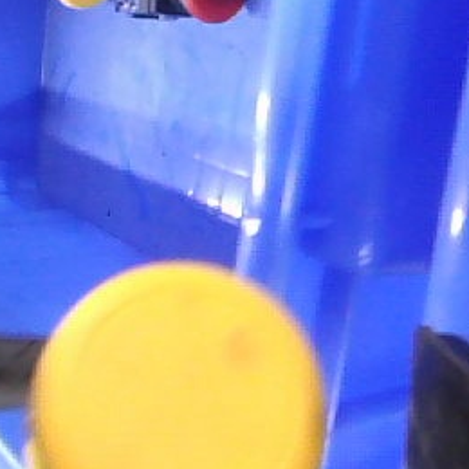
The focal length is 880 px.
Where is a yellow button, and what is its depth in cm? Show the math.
Location: (177, 394)
Opposite edges: (33, 415), (323, 415)
Span in the image = 323 - 33 = 290 px
Physical span ≈ 3.4 cm
Distance = focal length · physical span / span in the image = 880 · 3.4 / 290 = 10.3 cm
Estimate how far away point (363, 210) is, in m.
0.177
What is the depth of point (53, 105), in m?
0.589
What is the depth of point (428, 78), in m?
0.174
